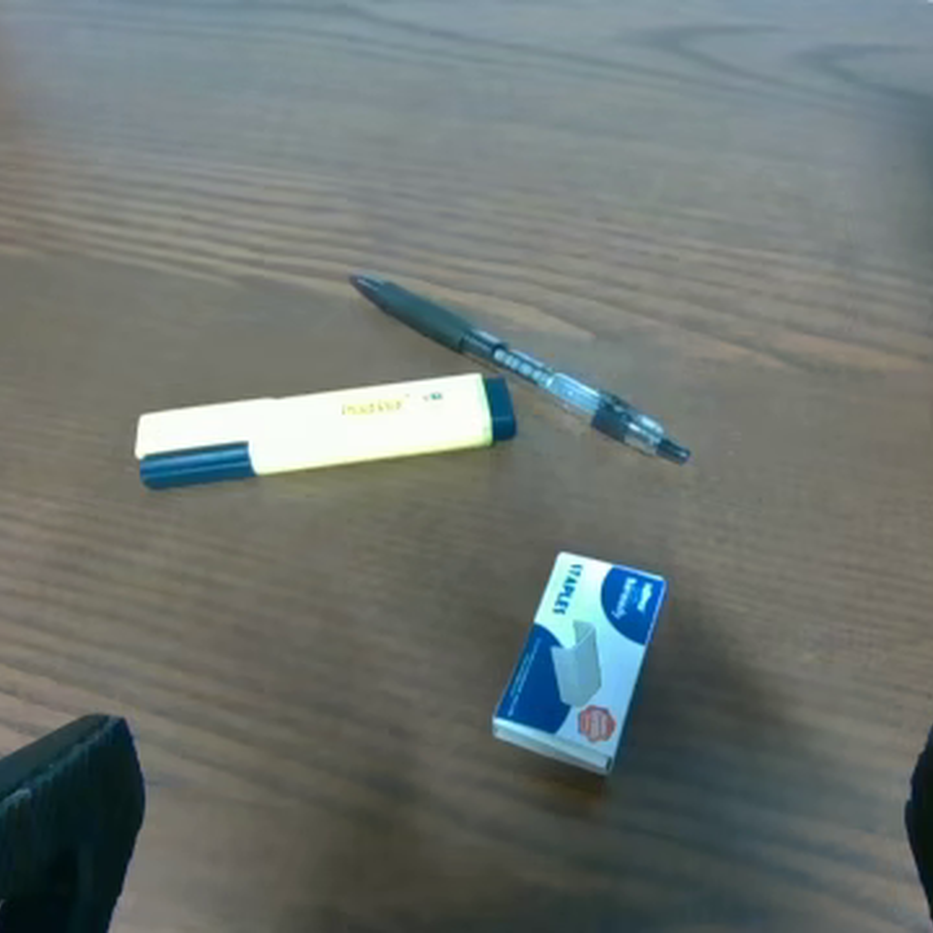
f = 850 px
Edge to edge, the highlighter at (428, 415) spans 2.3 cm.
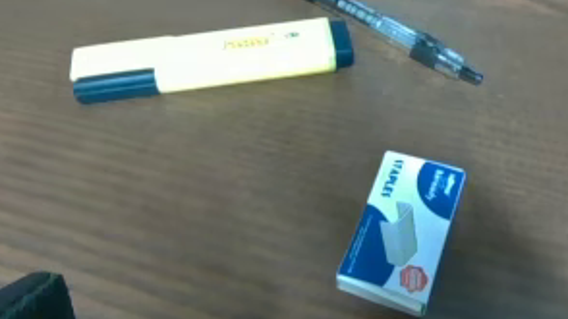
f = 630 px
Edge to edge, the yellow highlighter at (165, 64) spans 2.3 cm.
